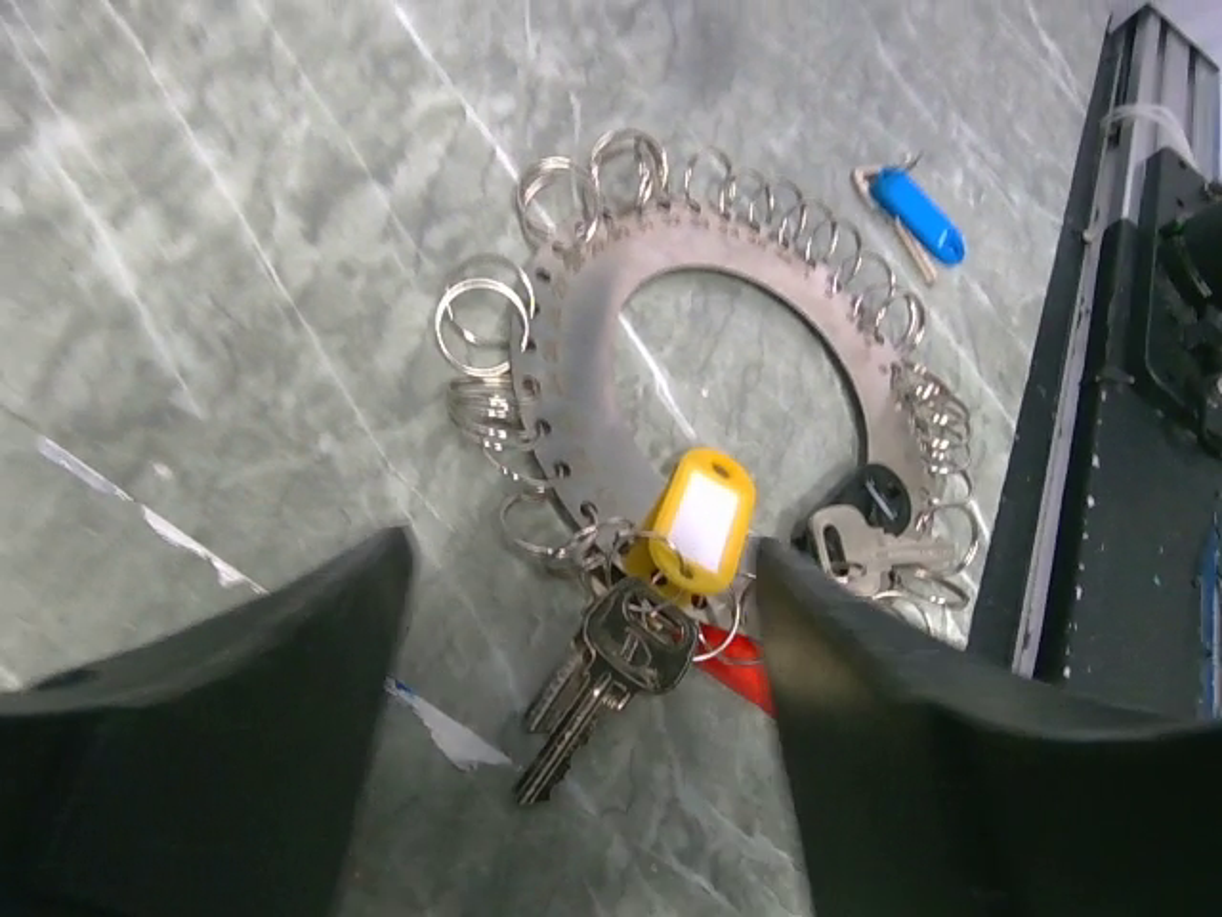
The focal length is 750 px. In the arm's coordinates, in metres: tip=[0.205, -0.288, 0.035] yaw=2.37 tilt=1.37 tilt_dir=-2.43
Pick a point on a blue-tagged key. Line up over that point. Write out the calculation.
Blue-tagged key: pixel (892, 190)
Spot straight below the gripper: (537, 586)
Error right in the image ≈ 0.128 m
Error up in the image ≈ 0.174 m
Image right, in the arm's axes = (cos(yaw), sin(yaw)) = (cos(2.37), sin(2.37)) = (-0.717, 0.697)
Image up, in the arm's axes = (-sin(yaw), cos(yaw)) = (-0.697, -0.717)
Move = error right × image right + error up × image up = 0.128 × (-0.717, 0.697) + 0.174 × (-0.697, -0.717) = (-0.213, -0.036) m
New position = tip + move = (0.205, -0.288) + (-0.213, -0.036) = (-0.008, -0.324) m
Length of the move = √((-0.213)² + (-0.036)²) = 0.216 m
Lined up already (within 0.02 m)? 0.216 ≥ 0.02, so no
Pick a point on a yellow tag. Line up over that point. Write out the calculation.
Yellow tag: pixel (697, 524)
Spot straight below the gripper: (537, 586)
Error right in the image ≈ 0.034 m
Error up in the image ≈ 0.017 m
Image right, in the arm's axes = (cos(yaw), sin(yaw)) = (cos(2.37), sin(2.37)) = (-0.717, 0.697)
Image up, in the arm's axes = (-sin(yaw), cos(yaw)) = (-0.697, -0.717)
Move = error right × image right + error up × image up = 0.034 × (-0.717, 0.697) + 0.017 × (-0.697, -0.717) = (-0.036, 0.012) m
New position = tip + move = (0.205, -0.288) + (-0.036, 0.012) = (0.169, -0.276) m
Length of the move = √((-0.036)² + 0.012²) = 0.038 m
Lined up already (within 0.02 m)? 0.038 ≥ 0.02, so no
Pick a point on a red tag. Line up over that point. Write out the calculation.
Red tag: pixel (732, 667)
Spot straight below the gripper: (537, 586)
Error right in the image ≈ 0.050 m
Error up in the image ≈ -0.013 m
Image right, in the arm's axes = (cos(yaw), sin(yaw)) = (cos(2.37), sin(2.37)) = (-0.717, 0.697)
Image up, in the arm's axes = (-sin(yaw), cos(yaw)) = (-0.697, -0.717)
Move = error right × image right + error up × image up = 0.050 × (-0.717, 0.697) + (-0.013) × (-0.697, -0.717) = (-0.027, 0.044) m
New position = tip + move = (0.205, -0.288) + (-0.027, 0.044) = (0.178, -0.244) m
Length of the move = √((-0.027)² + 0.044²) = 0.052 m
Lined up already (within 0.02 m)? 0.052 ≥ 0.02, so no
